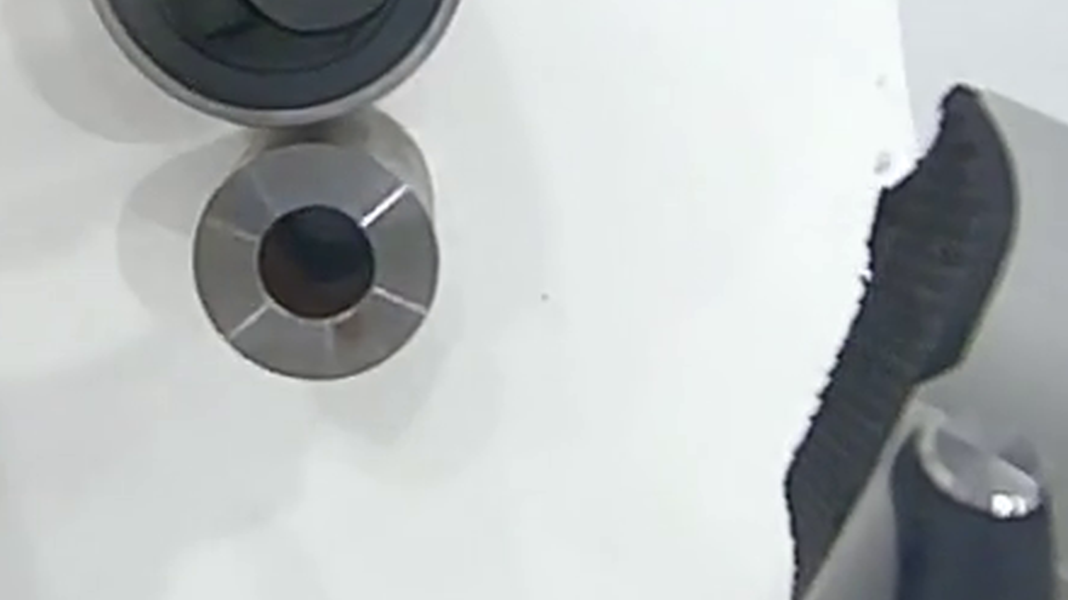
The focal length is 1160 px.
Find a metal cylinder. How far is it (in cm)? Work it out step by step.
Location: (319, 244)
Edges: (196, 288), (435, 222)
Apparent size = √((435 − 196)² + (288 − 222)²) = 248 px
True size ≈ 3.8 cm
Depth = focal length × true size / apparent size = 1160 × 3.8 / 248 = 17.8 cm
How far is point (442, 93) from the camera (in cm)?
22.3
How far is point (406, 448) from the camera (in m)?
0.235
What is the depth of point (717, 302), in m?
0.229
